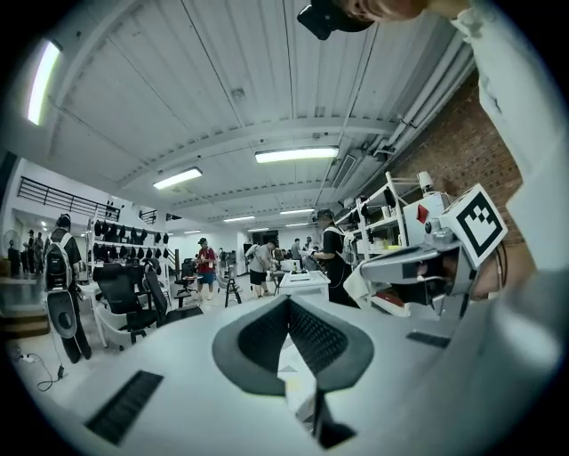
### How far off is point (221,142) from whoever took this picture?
62.4 in.

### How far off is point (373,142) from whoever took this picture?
68.2 in.

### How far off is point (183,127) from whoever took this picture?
52.1 in.

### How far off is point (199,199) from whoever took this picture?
143.8 in.

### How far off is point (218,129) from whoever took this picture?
60.1 in.

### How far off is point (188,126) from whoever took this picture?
52.6 in.

